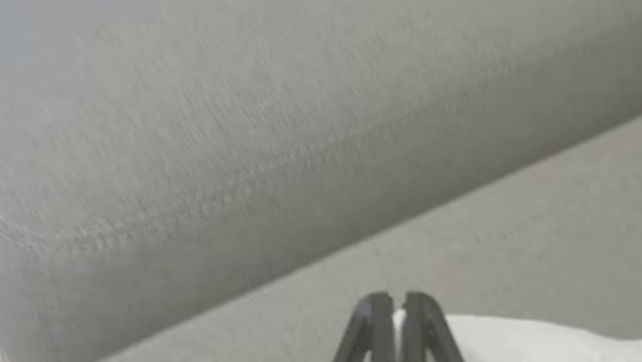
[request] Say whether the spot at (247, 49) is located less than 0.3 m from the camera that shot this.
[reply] No.
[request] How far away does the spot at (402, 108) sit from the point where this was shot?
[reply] 0.384 m.
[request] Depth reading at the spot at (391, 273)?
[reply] 0.261 m.
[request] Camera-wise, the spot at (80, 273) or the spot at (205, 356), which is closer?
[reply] The spot at (205, 356).
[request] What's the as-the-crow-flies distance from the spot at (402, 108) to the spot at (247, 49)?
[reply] 0.103 m.
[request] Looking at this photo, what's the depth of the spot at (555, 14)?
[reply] 0.430 m.
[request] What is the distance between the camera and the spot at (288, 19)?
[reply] 0.417 m.
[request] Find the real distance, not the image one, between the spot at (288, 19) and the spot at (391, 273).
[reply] 0.218 m.
